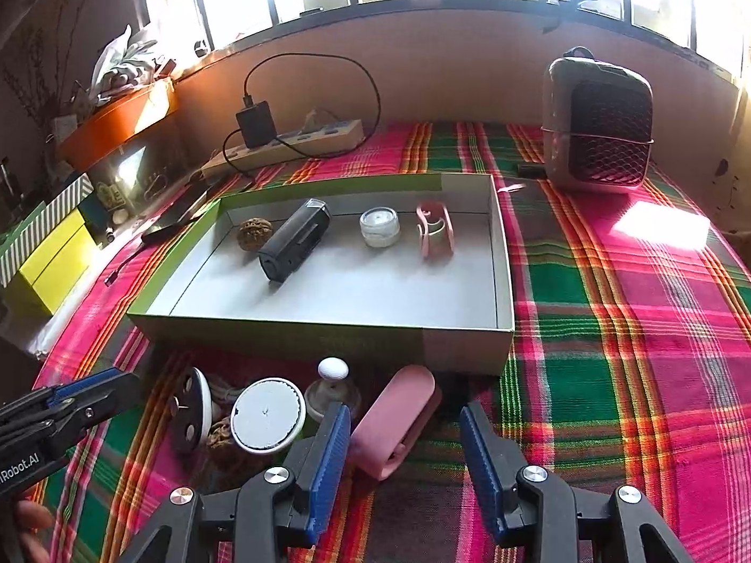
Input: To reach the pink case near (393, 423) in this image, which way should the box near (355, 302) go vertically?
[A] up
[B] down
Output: [B] down
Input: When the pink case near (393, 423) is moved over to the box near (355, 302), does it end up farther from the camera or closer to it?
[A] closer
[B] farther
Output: [B] farther
